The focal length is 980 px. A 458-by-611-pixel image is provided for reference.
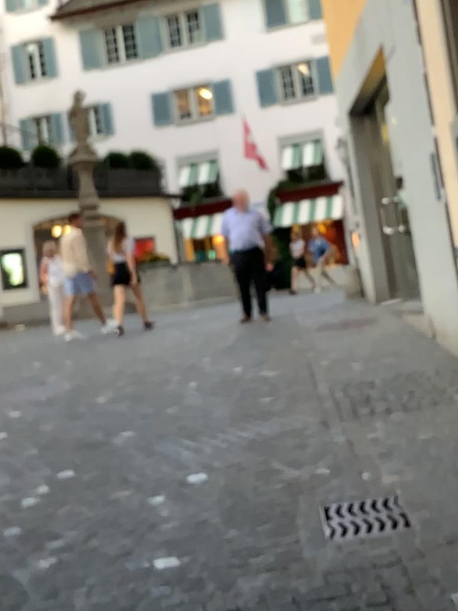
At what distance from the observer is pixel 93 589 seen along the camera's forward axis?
386 centimetres

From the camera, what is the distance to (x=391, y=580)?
3.68 m

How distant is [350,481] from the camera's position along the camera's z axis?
16.2 feet

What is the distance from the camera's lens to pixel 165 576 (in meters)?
3.94
